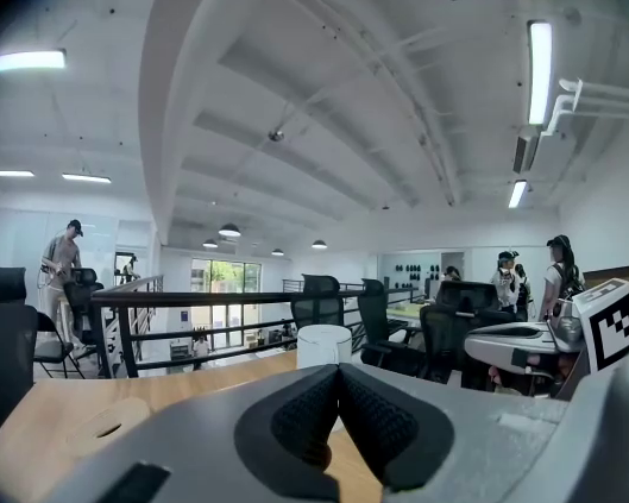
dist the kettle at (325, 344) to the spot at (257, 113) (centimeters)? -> 341 centimeters
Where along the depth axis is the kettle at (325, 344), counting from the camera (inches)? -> 14 inches
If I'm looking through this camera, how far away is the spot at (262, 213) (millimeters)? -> 5771 millimeters
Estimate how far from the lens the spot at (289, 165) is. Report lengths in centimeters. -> 393 centimeters
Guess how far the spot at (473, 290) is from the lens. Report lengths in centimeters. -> 67 centimeters
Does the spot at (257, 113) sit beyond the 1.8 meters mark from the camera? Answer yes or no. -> yes
